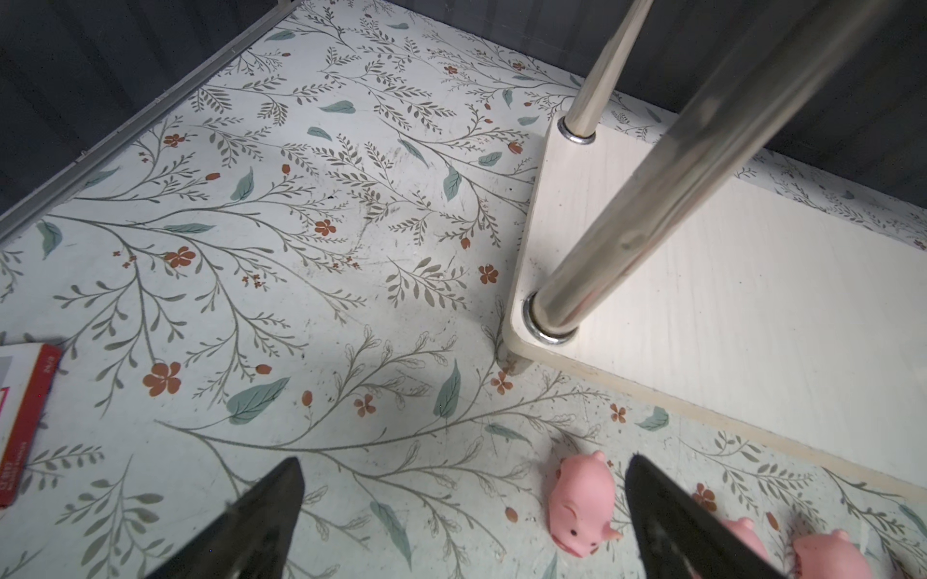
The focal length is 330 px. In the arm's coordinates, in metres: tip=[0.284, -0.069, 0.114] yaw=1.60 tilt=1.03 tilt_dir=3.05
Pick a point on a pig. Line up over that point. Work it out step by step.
Pig: pixel (581, 503)
Going straight down, the gripper lands at: (426, 490)
Gap right in the picture ≈ 0.079 m
Gap up in the picture ≈ -0.007 m
Picture right, in the arm's axes = (cos(yaw), sin(yaw)) = (cos(1.60), sin(1.60)) = (-0.029, 1.000)
Picture up, in the arm's axes = (-sin(yaw), cos(yaw)) = (-1.000, -0.029)
Move = gap right × picture right + gap up × picture up = 0.079 × (-0.029, 1.000) + (-0.007) × (-1.000, -0.029) = (0.005, 0.079) m
Goal = tip + move = (0.284, -0.069) + (0.005, 0.079) = (0.289, 0.010) m
Length of the move = √(0.005² + 0.079²) = 0.079 m
Lined up before the move (within 0.02 m)? 0.079 ≥ 0.02, so no
